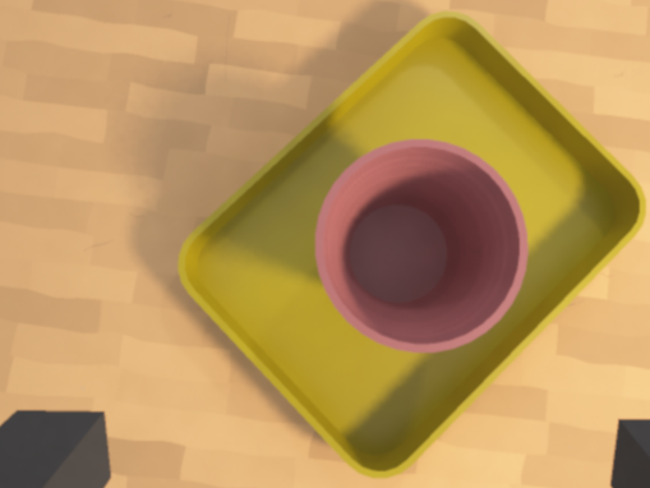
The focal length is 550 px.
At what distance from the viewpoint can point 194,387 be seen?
277 mm

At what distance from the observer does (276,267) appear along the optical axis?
0.908 ft

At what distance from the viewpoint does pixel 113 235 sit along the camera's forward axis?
11.11 inches

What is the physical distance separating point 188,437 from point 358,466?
0.282 feet

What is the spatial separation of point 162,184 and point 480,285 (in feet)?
0.542

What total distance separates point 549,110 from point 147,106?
203 millimetres

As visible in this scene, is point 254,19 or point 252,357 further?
point 254,19

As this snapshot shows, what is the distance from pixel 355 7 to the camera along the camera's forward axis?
28.8cm

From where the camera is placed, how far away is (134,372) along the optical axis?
0.278 metres

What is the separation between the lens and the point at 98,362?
27.8cm

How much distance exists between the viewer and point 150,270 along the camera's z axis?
28.1cm

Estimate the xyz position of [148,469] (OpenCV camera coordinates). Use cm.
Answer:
(-8.5, 10.9, 27.4)

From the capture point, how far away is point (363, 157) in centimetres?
20.2

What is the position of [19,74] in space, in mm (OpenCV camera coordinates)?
(-158, -88, 288)

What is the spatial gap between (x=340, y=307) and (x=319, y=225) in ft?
0.100
